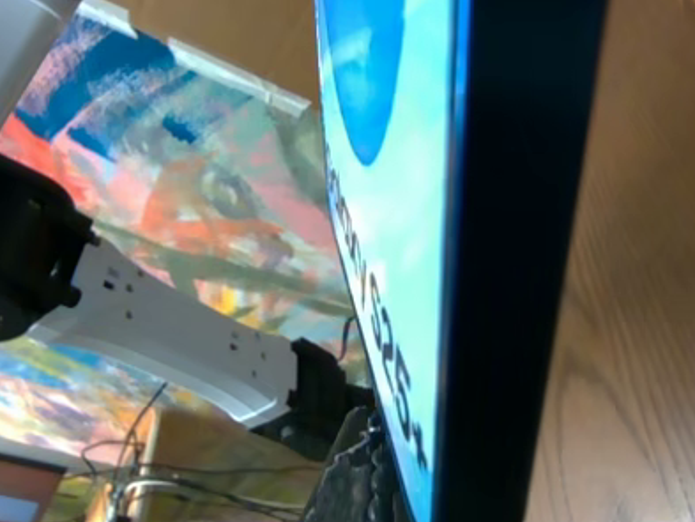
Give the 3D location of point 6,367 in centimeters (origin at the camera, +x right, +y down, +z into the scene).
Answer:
(-82.6, 25.7, 145.0)

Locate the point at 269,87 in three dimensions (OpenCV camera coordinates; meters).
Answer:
(-0.122, -0.276, 0.913)

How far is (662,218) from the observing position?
1.284ft

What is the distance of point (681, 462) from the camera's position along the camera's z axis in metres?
0.330

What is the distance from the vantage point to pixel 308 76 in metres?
0.899

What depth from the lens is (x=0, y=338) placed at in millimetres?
353

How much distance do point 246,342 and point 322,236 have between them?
721mm

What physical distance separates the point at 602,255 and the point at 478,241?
43.6 cm

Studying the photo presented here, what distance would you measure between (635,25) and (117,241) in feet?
3.272

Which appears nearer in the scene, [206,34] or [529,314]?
[529,314]

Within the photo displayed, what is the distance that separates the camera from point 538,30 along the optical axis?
32 mm

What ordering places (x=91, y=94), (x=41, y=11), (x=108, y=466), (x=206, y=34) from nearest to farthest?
(x=41, y=11) < (x=206, y=34) < (x=91, y=94) < (x=108, y=466)

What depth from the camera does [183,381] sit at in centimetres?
43.4

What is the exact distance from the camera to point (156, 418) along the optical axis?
146.3 cm

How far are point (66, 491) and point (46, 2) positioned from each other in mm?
1853

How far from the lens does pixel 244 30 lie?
2.763 feet

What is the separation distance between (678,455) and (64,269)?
39.3cm

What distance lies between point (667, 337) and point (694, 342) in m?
0.020

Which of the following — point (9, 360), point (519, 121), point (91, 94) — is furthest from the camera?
point (9, 360)

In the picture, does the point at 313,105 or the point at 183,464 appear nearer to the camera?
the point at 313,105

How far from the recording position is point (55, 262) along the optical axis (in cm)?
37.1

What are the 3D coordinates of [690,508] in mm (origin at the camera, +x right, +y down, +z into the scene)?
(197, 142, 319)

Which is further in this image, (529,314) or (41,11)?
(41,11)
